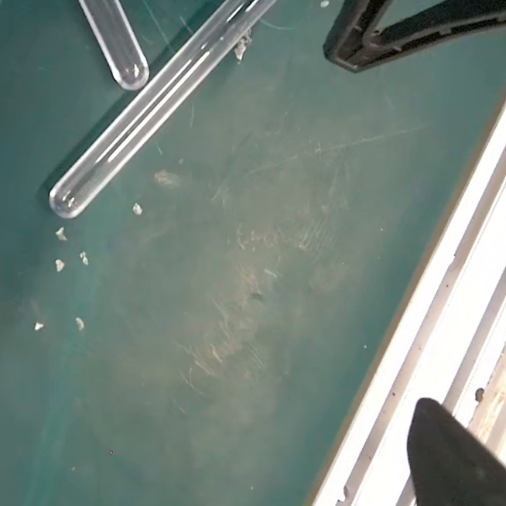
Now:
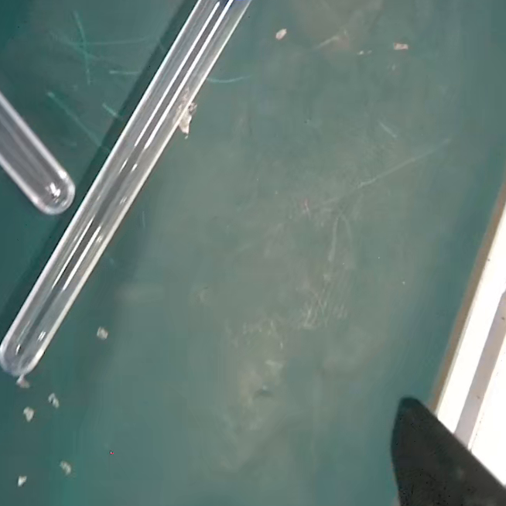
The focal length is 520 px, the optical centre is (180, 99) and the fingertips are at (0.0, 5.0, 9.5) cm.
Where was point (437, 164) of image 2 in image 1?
[420, 139]
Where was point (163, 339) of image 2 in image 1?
[185, 227]
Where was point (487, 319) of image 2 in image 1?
[435, 283]
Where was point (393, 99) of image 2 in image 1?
[396, 79]
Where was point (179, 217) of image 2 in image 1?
[220, 127]
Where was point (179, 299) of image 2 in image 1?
[205, 196]
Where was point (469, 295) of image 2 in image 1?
[425, 259]
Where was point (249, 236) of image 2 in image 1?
[271, 158]
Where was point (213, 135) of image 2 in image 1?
[259, 67]
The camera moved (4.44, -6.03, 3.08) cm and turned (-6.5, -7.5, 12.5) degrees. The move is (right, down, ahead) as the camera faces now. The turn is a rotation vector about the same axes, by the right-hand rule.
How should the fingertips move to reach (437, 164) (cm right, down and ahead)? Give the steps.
Same point in image 1: (420, 139)
Lens distortion: small
With the camera's turn undone = (420, 139) rotated by (6.5, 7.5, -12.5) degrees = (506, 16)
Shift in y = 16 − 164 = -148 px
Pixels from centre = 16 − 99 = -83 px
Depth = (focal length × move down − pixels from centre × move ahead) / shift = (520 × (-6.03) − (-83) × 3.08) / (-148) = (-3135.6 − (-255.64)) / (-148) = -2879.96 / (-148) = 19.5 cm
Right of the camera ≈ 9.6 cm
Down from the camera ≈ 2.2 cm
From the fingertips = (right, down, depth) − fingertips = (9.6, 2.2, 19.5) − (0.0, 5.0, 9.5) = (9.6, -2.8, 10.0) cm
Would closing now pinch that exact spot? no
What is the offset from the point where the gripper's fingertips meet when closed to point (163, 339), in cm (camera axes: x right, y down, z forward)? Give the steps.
Same point in image 1: (185, 227)
Lens distortion: small
With the camera's turn undone = (185, 227) rotated by (6.5, 7.5, -12.5) degrees = (273, 156)
Shift in y = 156 − 339 = -183 px
Pixels from centre = 156 − 99 = 57 px
Depth = (focal length × move down − pixels from centre × move ahead) / shift = (520 × (-6.03) − 57 × 3.08) / (-183) = (-3135.6 − 175.56) / (-183) = -3311.16 / (-183) = 18.1 cm
Right of the camera ≈ -0.6 cm
Down from the camera ≈ 7.8 cm
From the fingertips = (right, down, depth) − fingertips = (-0.6, 7.8, 18.1) − (0.0, 5.0, 9.5) = (-0.6, 2.8, 8.6) cm
Would closing now pinch that exact spot? no
